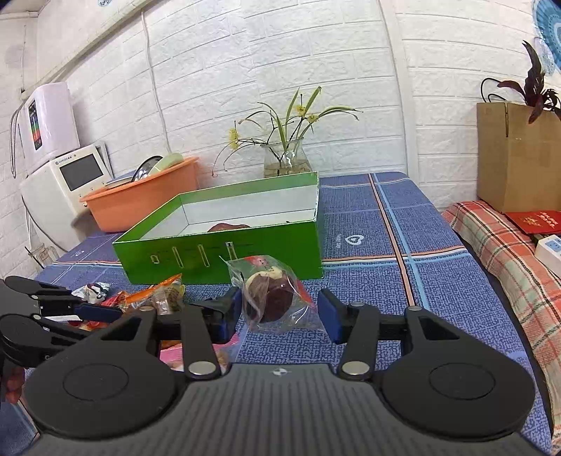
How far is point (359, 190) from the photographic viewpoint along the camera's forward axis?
0.527m

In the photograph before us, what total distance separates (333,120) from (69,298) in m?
0.624

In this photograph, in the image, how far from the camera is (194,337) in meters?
0.069

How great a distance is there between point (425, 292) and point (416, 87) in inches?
20.73

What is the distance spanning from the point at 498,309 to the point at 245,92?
2.215 feet

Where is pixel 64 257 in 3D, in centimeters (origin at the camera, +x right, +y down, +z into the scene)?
(-56.7, 7.8, 50.7)

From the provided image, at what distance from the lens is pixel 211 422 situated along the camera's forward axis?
1.51 inches

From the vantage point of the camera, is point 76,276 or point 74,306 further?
point 76,276

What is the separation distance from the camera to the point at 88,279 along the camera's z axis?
37.4 centimetres

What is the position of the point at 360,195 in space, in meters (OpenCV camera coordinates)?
(0.155, -0.064, 0.497)

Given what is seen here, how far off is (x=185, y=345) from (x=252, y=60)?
68.0cm

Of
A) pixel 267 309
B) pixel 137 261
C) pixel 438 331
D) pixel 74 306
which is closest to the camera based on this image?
pixel 438 331

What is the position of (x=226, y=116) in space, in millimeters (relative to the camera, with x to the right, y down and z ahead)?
(-146, -297, 647)

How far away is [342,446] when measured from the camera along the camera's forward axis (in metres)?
0.033

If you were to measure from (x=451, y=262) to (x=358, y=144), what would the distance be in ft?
1.427

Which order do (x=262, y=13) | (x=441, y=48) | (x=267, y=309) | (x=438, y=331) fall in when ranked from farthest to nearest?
1. (x=262, y=13)
2. (x=441, y=48)
3. (x=267, y=309)
4. (x=438, y=331)

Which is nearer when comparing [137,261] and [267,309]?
[267,309]

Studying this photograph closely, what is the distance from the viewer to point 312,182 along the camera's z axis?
44.1 centimetres

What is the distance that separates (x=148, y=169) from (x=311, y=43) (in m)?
0.491

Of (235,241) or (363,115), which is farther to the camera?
(363,115)

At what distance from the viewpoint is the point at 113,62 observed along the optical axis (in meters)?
0.620

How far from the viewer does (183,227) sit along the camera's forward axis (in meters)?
0.496

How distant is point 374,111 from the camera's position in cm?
56.0
